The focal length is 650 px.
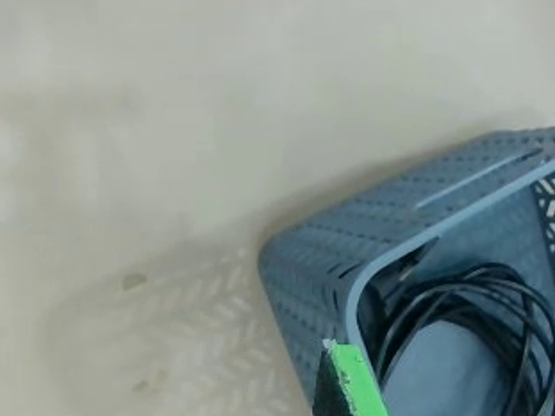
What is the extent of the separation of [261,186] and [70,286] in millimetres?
119

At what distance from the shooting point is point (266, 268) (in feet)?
1.076

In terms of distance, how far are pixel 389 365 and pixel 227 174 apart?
135 mm

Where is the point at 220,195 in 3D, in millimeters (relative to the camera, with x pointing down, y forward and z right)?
(-6, 343, -30)

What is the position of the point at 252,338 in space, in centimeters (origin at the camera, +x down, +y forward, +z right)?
(7.0, 34.5, -1.4)

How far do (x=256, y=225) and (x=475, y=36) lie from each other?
15.6cm

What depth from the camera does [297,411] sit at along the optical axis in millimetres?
347

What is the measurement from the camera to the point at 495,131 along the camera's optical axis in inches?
13.14

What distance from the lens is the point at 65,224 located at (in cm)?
34.7

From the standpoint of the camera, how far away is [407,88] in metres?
0.335

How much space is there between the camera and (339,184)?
1.113 feet

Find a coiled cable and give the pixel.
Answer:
[480, 331]

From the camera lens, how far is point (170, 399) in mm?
350

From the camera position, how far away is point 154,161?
34.5 centimetres

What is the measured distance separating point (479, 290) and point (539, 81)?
4.83 inches
